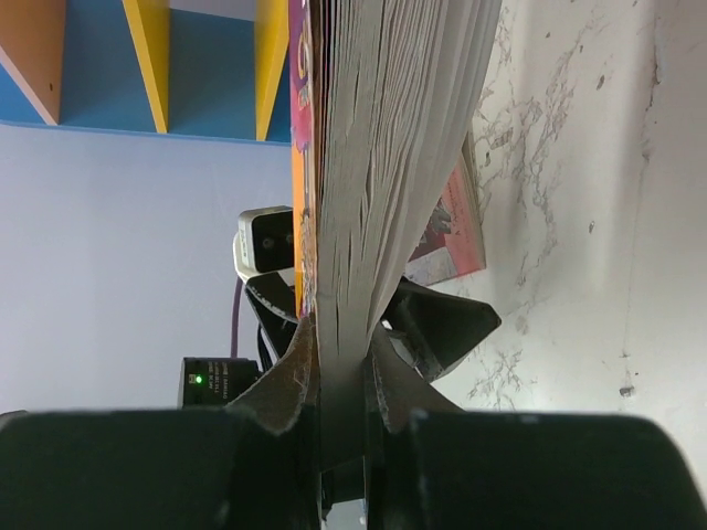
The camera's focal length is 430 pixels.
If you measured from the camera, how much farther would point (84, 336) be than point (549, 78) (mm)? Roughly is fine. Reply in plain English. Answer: Measured from the camera, point (84, 336) sits behind point (549, 78) by 449 millimeters.
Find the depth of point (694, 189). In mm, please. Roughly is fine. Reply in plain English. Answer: From the lens, point (694, 189) is about 188 millimeters away.
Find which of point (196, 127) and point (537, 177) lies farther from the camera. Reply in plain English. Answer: Between point (196, 127) and point (537, 177), the object deeper in the scene is point (196, 127).
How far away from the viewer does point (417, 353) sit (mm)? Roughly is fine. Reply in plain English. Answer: The camera is separated from point (417, 353) by 257 millimeters.
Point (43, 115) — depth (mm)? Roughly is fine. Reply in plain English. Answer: The photo places point (43, 115) at a depth of 523 millimeters.
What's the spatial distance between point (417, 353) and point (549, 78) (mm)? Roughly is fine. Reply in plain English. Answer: The 3D distance between point (417, 353) and point (549, 78) comes to 191 millimeters.
